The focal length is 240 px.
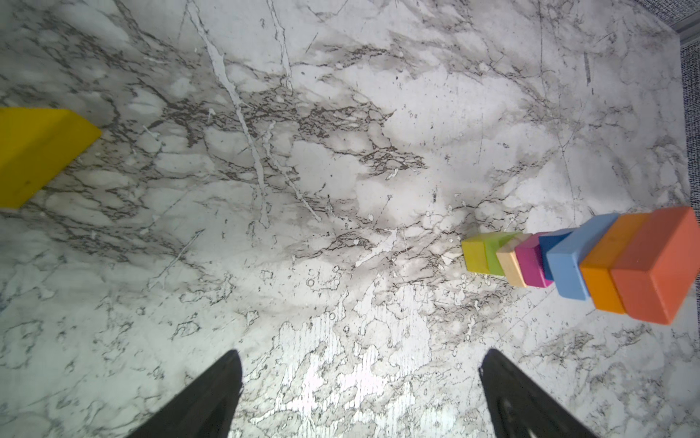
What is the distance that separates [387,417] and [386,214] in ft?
0.527

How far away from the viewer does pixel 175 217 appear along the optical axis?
162mm

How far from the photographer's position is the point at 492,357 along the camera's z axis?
8.9 centimetres

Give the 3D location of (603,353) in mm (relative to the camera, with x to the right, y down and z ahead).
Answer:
(317, 156, 317)

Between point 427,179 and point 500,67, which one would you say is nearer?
point 427,179

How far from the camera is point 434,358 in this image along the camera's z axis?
0.741 ft

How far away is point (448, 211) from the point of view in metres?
0.242

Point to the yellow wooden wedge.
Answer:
[37, 155]

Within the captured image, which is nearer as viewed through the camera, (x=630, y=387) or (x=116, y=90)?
(x=116, y=90)

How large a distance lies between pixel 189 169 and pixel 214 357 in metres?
0.120

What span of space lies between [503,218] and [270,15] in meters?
0.282

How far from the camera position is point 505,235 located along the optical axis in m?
0.212

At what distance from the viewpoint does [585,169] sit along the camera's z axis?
0.327 metres

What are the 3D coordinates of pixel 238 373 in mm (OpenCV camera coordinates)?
(-46, 52, 92)

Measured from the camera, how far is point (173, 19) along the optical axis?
169 millimetres

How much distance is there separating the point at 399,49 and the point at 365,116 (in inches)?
3.01

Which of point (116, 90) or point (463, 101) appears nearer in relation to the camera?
point (116, 90)

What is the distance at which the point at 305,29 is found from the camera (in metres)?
0.202
